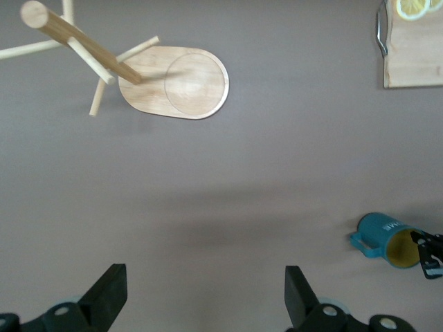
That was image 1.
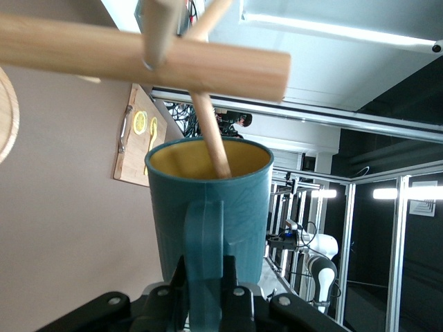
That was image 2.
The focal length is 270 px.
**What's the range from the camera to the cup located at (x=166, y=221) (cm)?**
Approximately 16 cm.

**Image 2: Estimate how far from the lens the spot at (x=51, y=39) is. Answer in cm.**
12 cm or so.

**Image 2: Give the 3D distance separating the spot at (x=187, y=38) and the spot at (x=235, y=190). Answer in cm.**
Close to 8 cm.

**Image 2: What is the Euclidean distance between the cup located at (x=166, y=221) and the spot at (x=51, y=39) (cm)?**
About 11 cm apart.

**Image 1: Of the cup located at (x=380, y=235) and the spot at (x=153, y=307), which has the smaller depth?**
It looks like the cup located at (x=380, y=235) is nearer.

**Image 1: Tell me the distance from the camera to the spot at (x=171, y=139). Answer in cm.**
Roughly 55 cm from the viewpoint.

